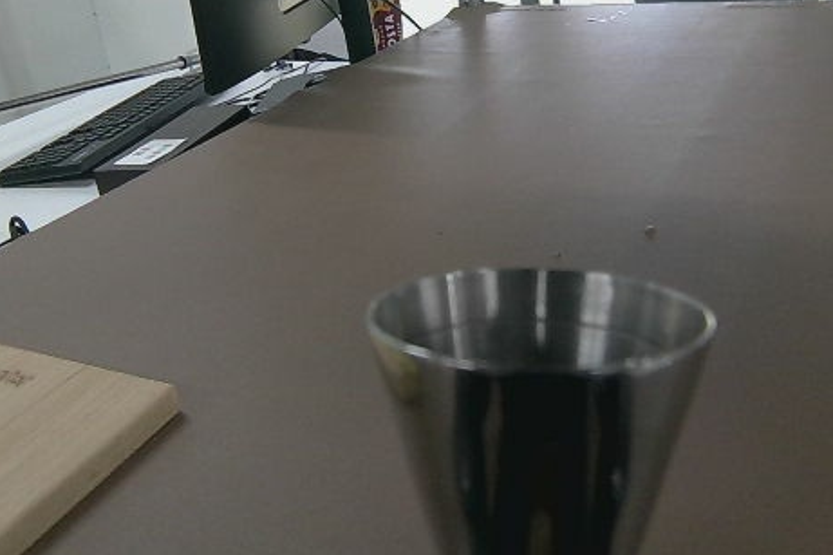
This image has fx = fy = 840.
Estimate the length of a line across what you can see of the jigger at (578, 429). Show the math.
Real span ≈ 3.6 cm
Edge pixels: (402, 429), (678, 429)
Span in pixels = 678 - 402 = 276 px
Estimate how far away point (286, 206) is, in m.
0.692
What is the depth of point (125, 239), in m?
0.665
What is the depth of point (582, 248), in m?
0.568
